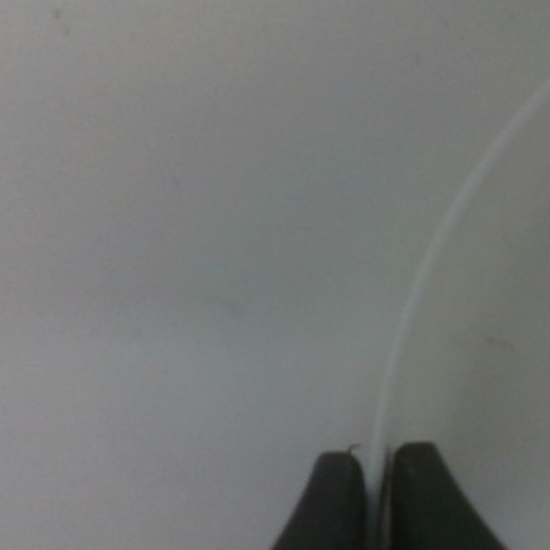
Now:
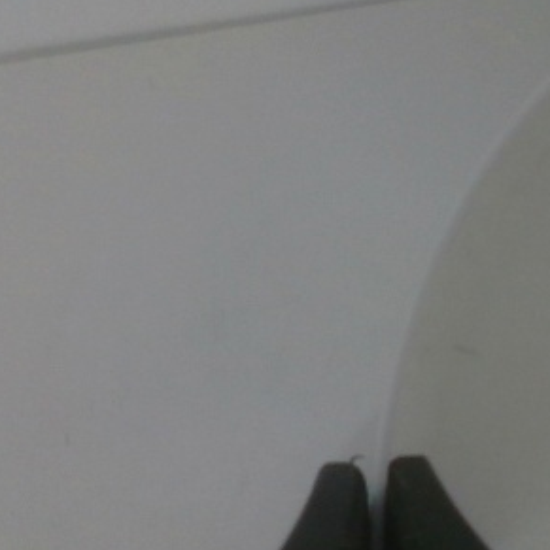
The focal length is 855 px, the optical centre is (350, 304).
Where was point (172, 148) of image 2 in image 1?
out of view
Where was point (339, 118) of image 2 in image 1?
out of view
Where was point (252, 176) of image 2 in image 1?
out of view
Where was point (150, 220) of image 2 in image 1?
out of view
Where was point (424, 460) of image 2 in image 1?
on the gripper
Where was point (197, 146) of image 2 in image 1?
out of view
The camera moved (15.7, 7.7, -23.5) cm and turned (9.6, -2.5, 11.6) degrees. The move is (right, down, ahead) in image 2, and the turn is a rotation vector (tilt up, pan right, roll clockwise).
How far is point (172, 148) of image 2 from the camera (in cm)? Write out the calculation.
Match in image 1: out of view, so can't triangulate
Depth ≈ 38.9 cm
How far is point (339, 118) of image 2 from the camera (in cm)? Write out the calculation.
Match in image 1: out of view, so can't triangulate
Depth ≈ 39.9 cm
